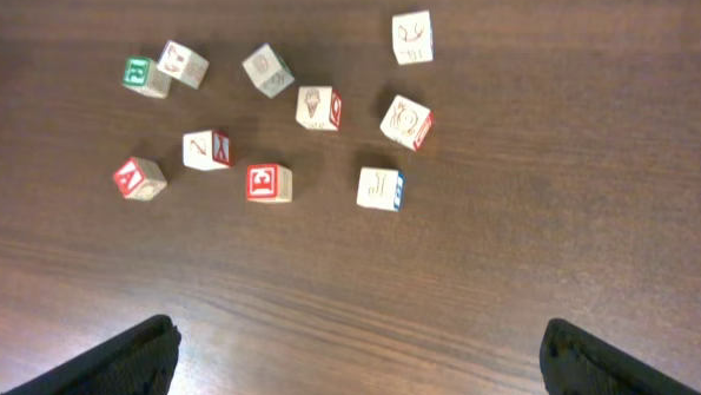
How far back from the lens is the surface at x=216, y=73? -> Roughly 397 mm from the viewpoint.
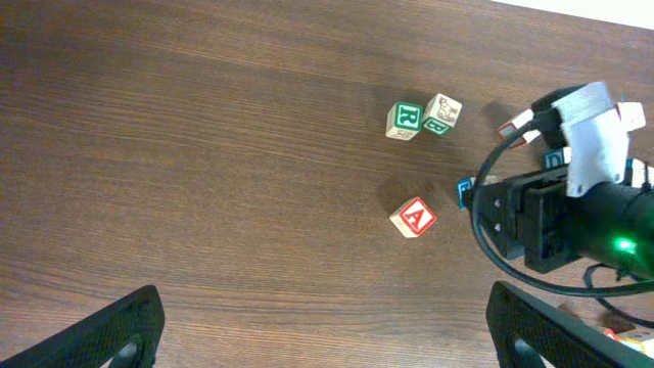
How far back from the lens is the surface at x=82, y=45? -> Roughly 362 mm from the viewpoint.
